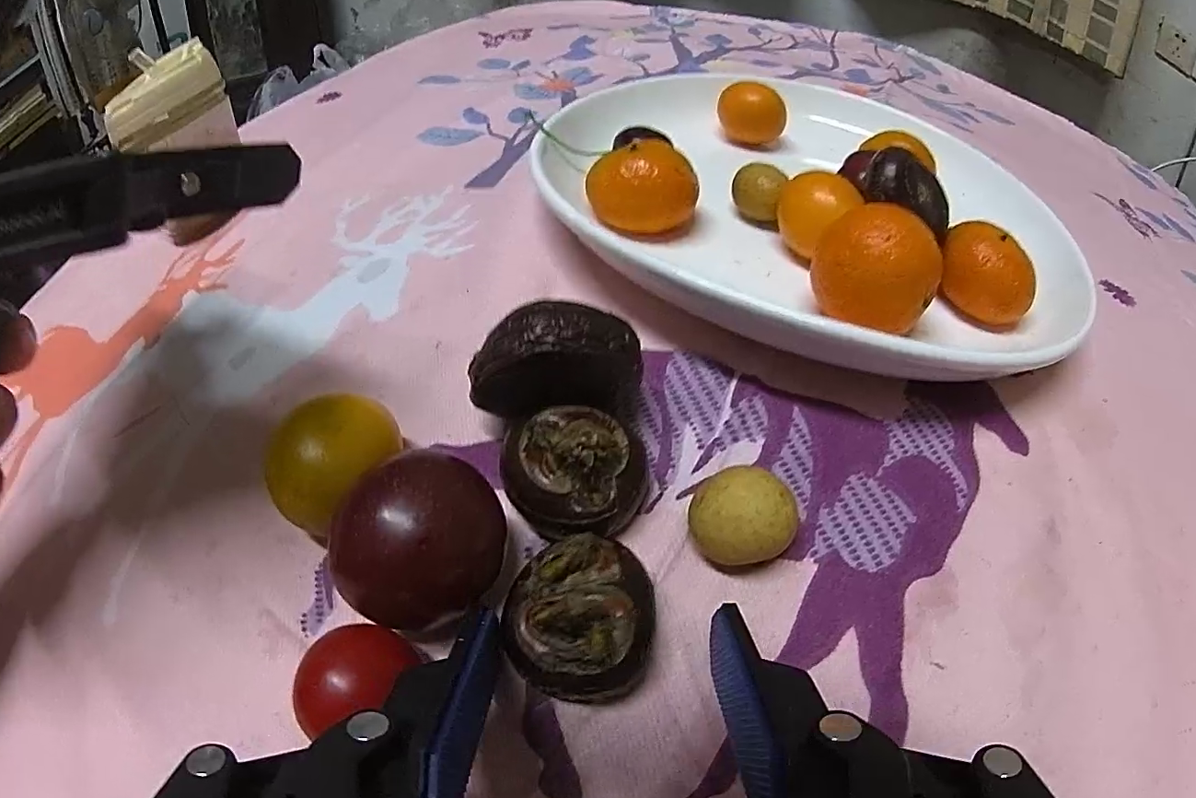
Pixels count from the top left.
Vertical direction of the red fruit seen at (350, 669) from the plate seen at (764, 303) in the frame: down
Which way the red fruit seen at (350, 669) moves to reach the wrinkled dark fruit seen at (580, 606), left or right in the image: right.
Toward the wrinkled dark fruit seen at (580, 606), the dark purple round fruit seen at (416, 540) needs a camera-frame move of 3.3 centimeters right, 1.4 centimeters down and 0.5 centimeters forward.
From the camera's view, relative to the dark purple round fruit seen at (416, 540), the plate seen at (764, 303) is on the right.
